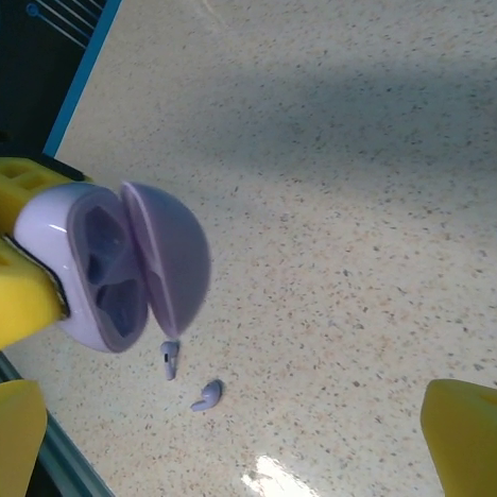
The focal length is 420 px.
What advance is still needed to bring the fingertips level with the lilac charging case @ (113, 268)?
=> 0.025 m
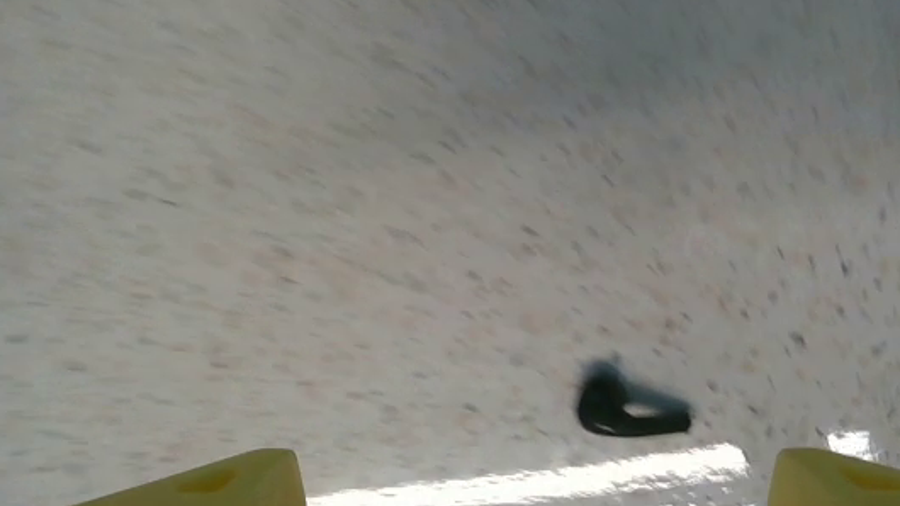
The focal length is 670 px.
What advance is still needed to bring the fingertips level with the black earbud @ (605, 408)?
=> 0.078 m
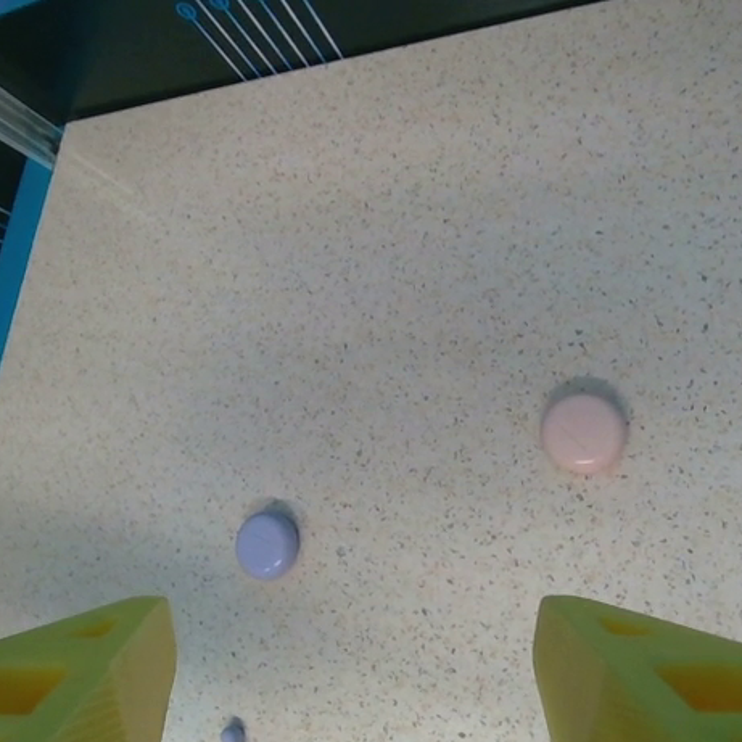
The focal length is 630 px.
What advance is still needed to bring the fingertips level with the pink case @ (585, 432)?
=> 0.256 m
